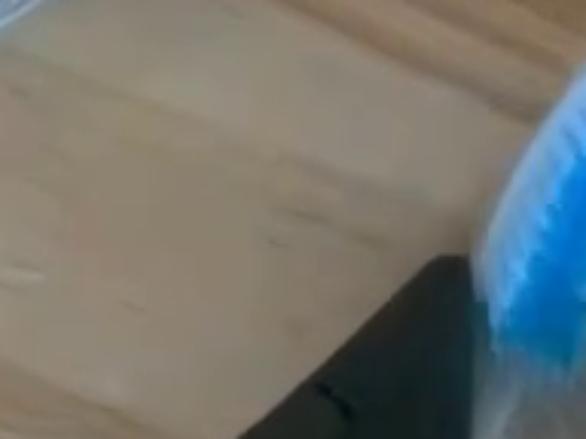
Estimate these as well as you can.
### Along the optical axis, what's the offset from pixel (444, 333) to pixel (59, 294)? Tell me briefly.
It's 2.9cm farther away.

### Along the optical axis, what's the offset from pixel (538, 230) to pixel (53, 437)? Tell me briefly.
It's 2.7cm farther away.

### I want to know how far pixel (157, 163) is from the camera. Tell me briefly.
About 10.6cm.

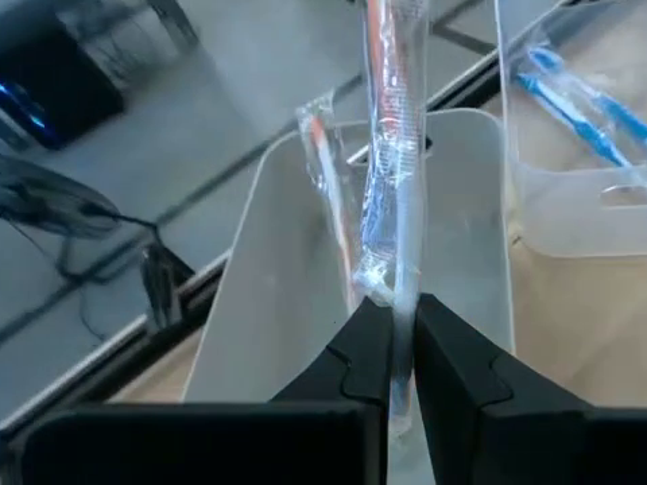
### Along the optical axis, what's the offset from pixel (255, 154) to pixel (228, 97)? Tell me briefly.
It's 35.6cm farther away.

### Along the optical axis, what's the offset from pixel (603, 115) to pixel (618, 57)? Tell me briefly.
It's 4.2cm farther away.

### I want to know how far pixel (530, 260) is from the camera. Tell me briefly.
About 25.7cm.

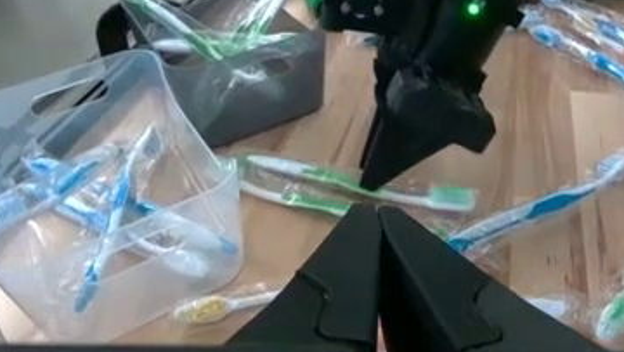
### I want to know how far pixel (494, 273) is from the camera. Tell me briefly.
About 34.0cm.

